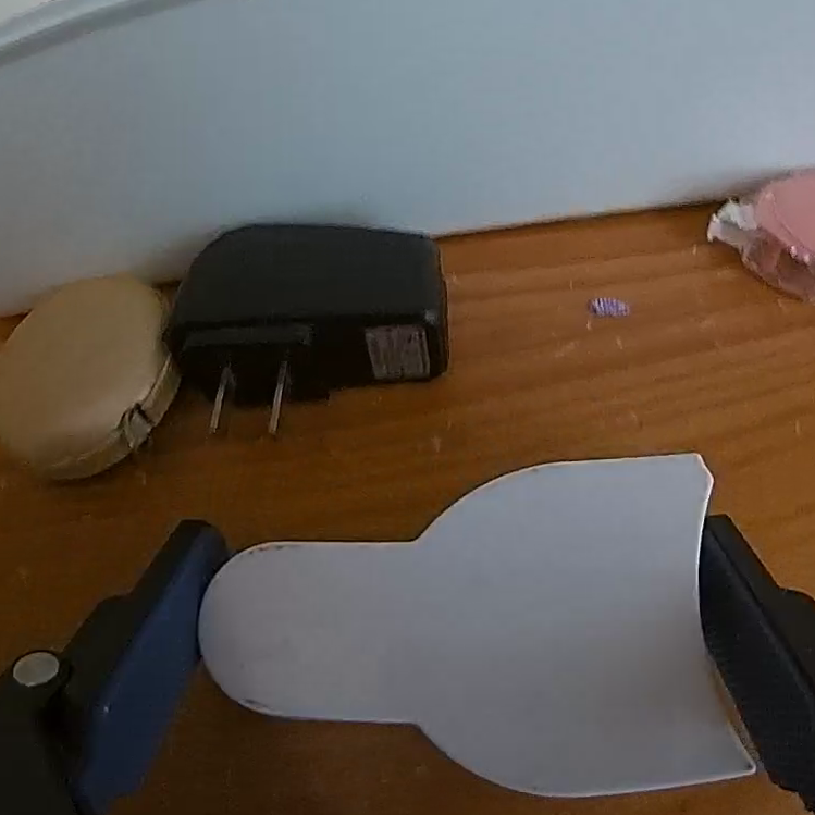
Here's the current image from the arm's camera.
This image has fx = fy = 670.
Estimate the adapter's real width, not how big it looks in the image.
Something like 3.9 centimetres.
